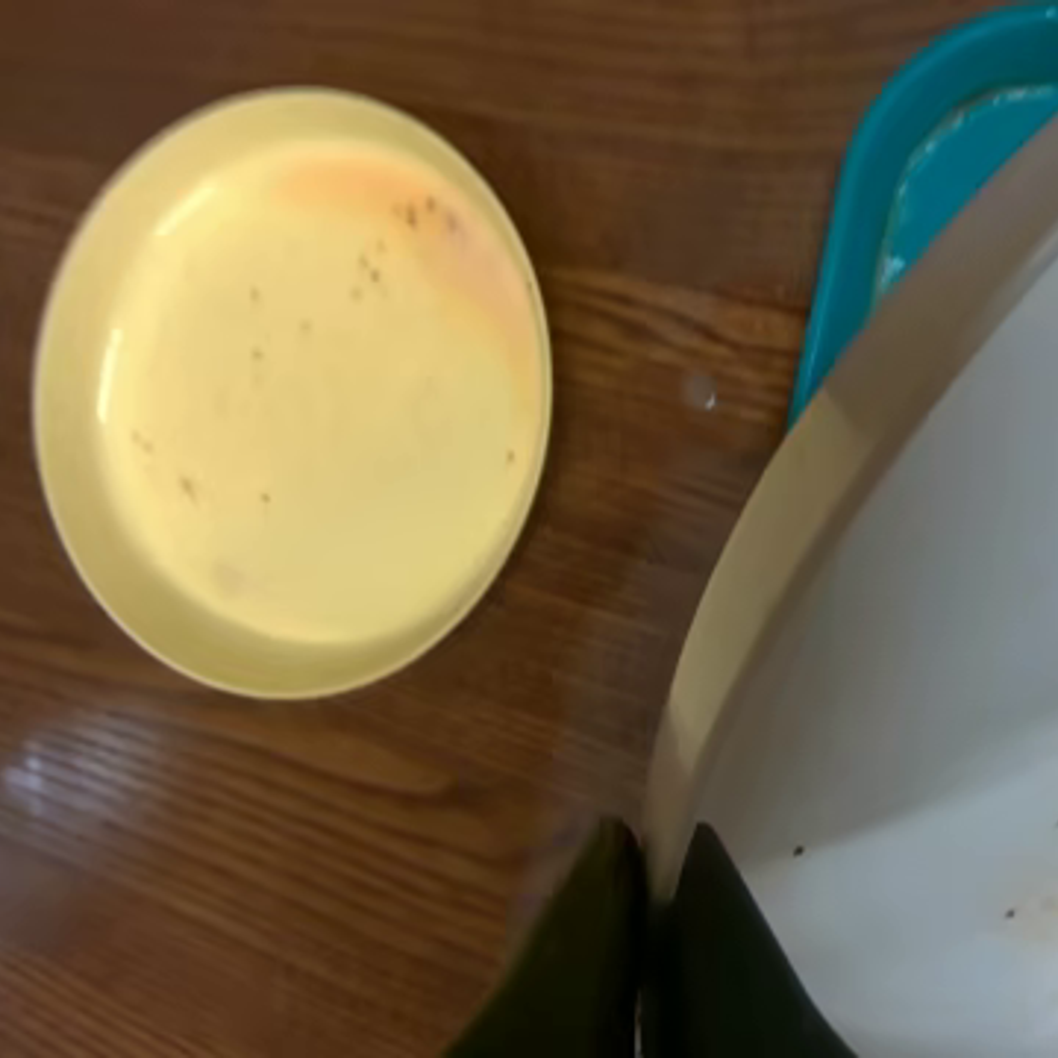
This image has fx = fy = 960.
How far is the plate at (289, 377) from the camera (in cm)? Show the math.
Real span: about 18.9 cm
Edges: (290, 89), (290, 695)
Span in the image = 695 - 89 = 606 px
Depth = focal length * real span / span in the image = 960 * 18.9 / 606 = 29.9 cm
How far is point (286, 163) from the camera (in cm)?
30.7
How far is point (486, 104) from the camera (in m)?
0.293
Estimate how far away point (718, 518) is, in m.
0.275
